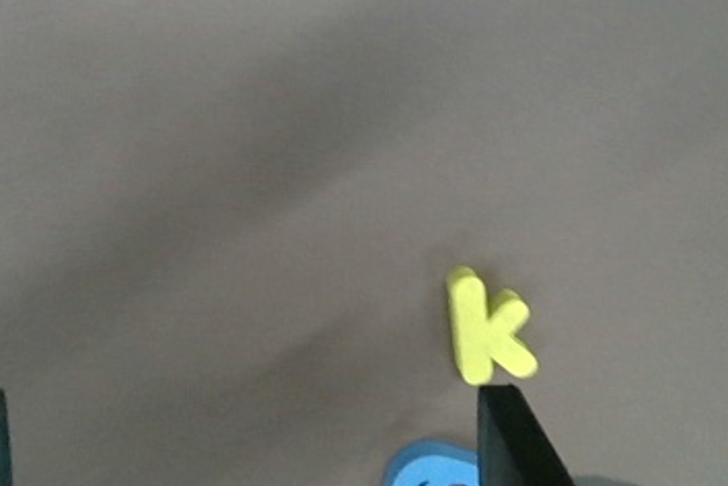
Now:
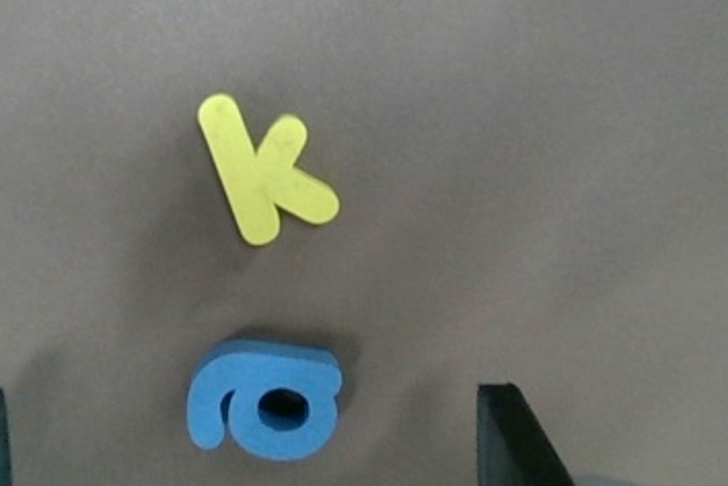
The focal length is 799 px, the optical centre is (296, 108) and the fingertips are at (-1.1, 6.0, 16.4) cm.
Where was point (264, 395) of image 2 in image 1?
out of view
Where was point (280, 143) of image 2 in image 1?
[508, 317]
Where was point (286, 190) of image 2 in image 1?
[502, 349]
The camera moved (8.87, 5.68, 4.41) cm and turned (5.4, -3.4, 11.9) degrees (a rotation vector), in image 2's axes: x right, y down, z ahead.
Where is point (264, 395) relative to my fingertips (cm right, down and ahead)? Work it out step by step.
Match in image 1: out of view, so can't triangulate
Depth by eye ~ 18.1 cm
Right of the camera = (x - centre x) * depth / focal length = (264 - 296) * 18.1 / 799 = -0.7 cm
Down from the camera = (y - centre y) * depth / focal length = (395 - 108) * 18.1 / 799 = 6.5 cm
Offset = (right, down, depth) - fingertips = (-0.7, 6.5, 18.1) - (-1.1, 6.0, 16.4) = (0.4, 0.5, 1.7) cm
Between the fingers? no
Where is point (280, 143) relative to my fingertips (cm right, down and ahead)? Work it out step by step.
Match in image 1: (508, 317)
Lens distortion: small
Corrected for the turn = (508, 317) rotated by (-5.4, 3.4, -11.9) degrees = (615, 348)
Shift in x = 615 - 280 = 335 px
Pixels from centre = 615 - 296 = 319 px
Depth = (focal length * move right - pixels from centre * move ahead) / shift = (799 * 8.87 - 319 * 4.41) / 335 = (7087.13 - 1406.79) / 335 = 5680.34 / 335 = 17.0 cm
Right of the camera = (x - centre x) * depth / focal length = (280 - 296) * 17.0 / 799 = -0.3 cm
Down from the camera = (y - centre y) * depth / focal length = (143 - 108) * 17.0 / 799 = 0.7 cm
Offset = (right, down, depth) - fingertips = (-0.3, 0.7, 17.0) - (-1.1, 6.0, 16.4) = (0.8, -5.3, 0.6) cm
Between the fingers? no
